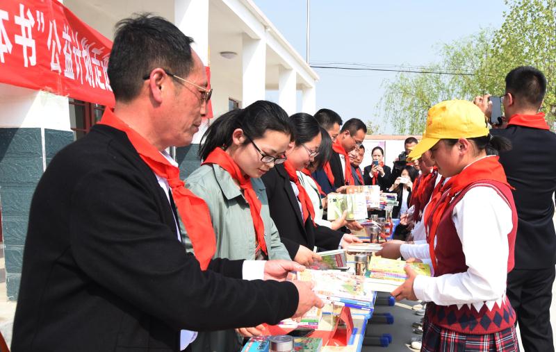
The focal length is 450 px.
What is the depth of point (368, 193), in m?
4.21
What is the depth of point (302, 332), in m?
1.91
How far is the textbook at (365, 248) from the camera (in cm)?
271.3
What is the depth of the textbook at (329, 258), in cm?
234.8
